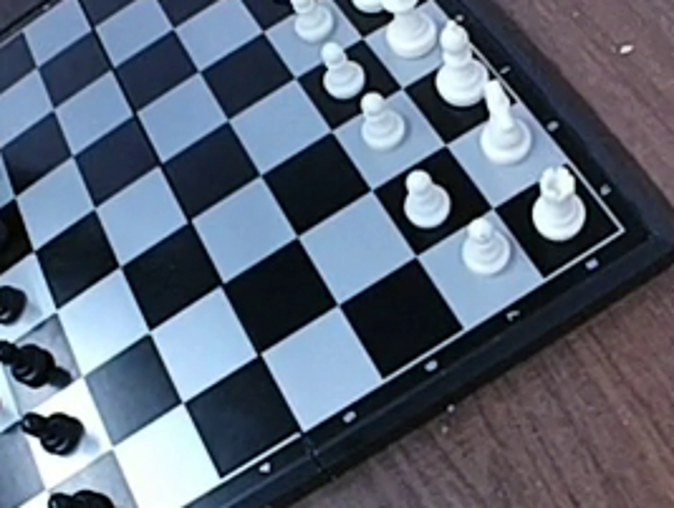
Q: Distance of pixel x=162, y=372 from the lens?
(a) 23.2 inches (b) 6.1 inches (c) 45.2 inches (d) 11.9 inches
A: d
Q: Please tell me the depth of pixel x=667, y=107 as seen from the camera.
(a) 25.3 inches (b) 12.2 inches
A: b
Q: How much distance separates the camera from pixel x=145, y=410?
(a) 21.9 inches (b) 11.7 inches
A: b
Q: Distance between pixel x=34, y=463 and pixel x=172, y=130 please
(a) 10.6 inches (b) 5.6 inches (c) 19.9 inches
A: b
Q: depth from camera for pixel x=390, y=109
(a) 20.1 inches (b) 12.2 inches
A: b
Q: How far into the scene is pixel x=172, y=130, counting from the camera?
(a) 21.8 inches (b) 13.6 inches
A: b
